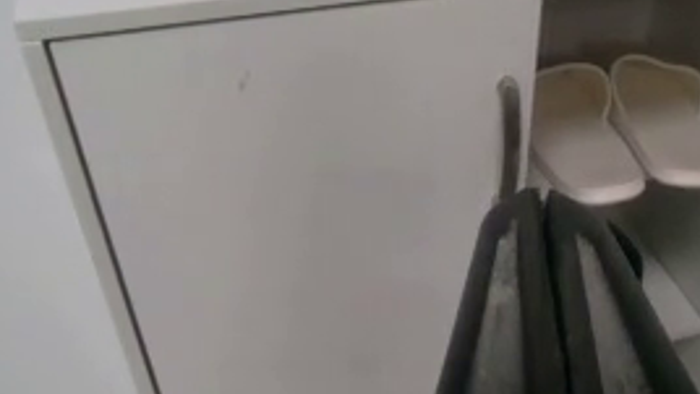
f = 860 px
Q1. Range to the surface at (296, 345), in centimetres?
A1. 52.7 centimetres

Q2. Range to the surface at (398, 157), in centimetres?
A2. 46.1 centimetres

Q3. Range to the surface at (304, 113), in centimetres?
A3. 43.2 centimetres

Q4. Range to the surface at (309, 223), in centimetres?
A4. 47.3 centimetres

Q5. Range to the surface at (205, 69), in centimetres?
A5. 40.7 centimetres

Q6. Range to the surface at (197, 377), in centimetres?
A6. 52.3 centimetres

